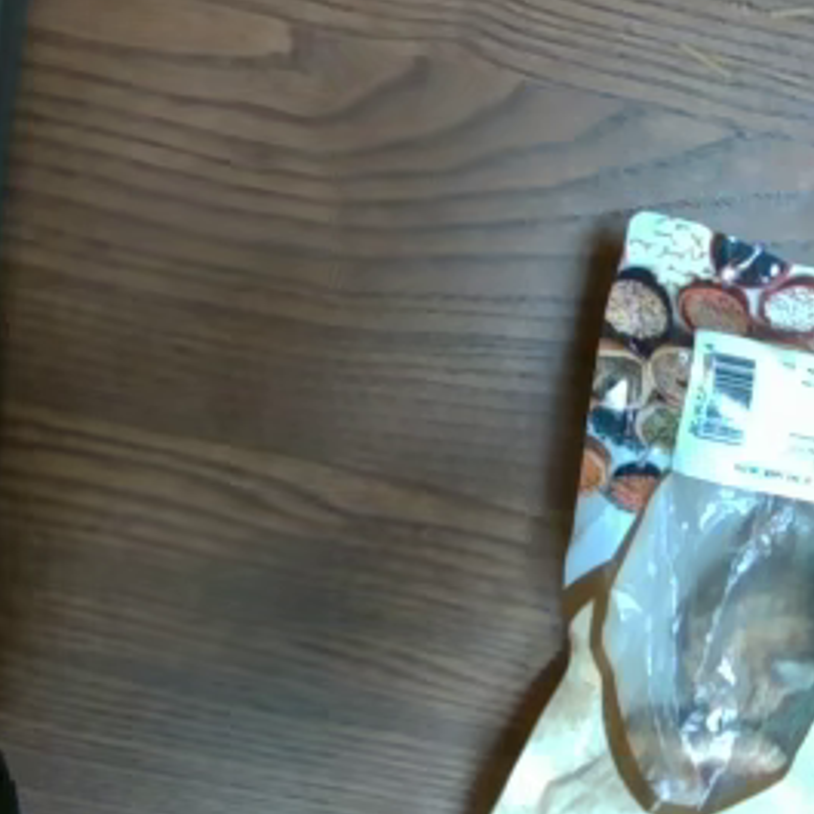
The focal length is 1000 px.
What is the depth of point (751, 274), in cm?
28.3
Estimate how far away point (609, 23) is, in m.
0.29
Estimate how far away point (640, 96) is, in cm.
29.0
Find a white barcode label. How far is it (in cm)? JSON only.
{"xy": [766, 437], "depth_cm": 27.5}
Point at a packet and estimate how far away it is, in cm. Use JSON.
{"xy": [781, 781], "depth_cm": 29.3}
